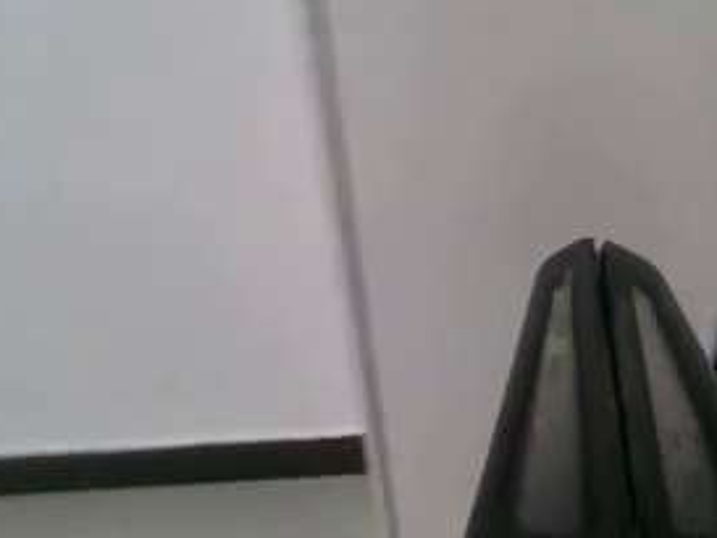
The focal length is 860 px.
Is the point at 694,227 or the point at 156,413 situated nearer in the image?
the point at 694,227

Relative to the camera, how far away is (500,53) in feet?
1.52

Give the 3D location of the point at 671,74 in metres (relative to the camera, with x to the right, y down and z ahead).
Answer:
(0.175, -0.110, 0.468)

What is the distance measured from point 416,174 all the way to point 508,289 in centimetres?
11.1

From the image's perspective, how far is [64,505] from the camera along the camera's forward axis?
3.898ft

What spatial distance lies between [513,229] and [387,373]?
0.15 metres

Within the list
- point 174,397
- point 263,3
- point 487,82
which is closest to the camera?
point 487,82

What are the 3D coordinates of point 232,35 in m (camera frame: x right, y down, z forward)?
(-0.104, -0.201, 0.789)

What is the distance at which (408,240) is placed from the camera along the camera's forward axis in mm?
543

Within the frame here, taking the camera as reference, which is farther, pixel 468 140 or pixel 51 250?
pixel 51 250

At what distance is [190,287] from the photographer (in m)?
0.98

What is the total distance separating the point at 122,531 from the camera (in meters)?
1.15

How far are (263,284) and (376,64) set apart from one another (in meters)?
0.53

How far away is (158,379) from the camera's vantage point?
42.14 inches

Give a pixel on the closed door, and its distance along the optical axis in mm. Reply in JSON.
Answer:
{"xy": [531, 219], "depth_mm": 533}

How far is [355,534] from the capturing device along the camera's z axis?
1100 millimetres

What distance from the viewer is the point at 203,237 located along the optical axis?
0.93m

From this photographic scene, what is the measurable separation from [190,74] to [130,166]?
0.12 meters
